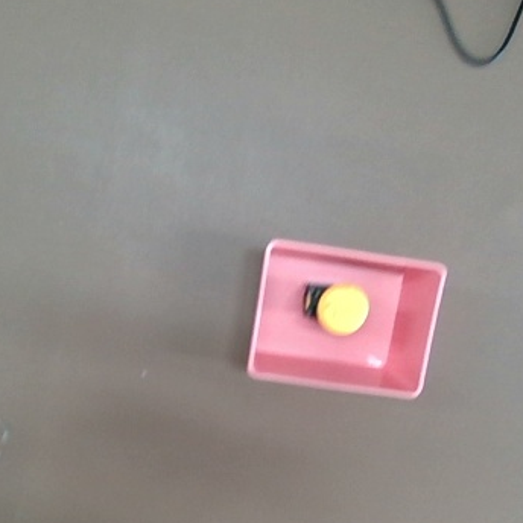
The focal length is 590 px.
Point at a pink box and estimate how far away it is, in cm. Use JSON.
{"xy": [382, 359], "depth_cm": 54.1}
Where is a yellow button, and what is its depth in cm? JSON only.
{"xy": [344, 306], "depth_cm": 46.0}
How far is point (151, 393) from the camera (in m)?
0.539
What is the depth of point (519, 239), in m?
0.530
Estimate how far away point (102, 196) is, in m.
0.508
